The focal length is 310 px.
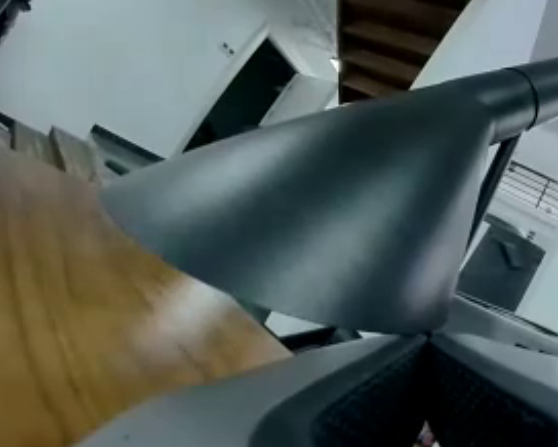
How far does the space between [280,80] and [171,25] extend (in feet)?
5.29

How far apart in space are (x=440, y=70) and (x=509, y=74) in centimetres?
135.6

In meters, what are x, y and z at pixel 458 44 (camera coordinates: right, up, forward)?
(0.787, 0.875, 1.154)

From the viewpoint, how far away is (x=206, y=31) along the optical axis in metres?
3.13

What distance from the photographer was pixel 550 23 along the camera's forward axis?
7.361 feet

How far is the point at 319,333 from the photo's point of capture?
5.350 ft

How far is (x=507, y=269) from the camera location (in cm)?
104.0

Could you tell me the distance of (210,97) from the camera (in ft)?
11.86

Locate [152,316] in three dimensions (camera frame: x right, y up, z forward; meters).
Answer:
(-0.214, -0.152, 0.548)

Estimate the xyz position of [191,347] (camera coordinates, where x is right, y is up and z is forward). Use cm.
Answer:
(-14.7, -19.6, 52.7)

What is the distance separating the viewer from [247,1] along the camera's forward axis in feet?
10.25

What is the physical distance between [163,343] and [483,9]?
1811 mm

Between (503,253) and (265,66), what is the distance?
3.65m

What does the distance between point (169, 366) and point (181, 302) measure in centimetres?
19.0

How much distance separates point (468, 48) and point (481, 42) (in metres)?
0.21

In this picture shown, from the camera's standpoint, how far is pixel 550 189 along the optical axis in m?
4.98

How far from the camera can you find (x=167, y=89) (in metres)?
3.27

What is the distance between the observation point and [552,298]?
622 mm
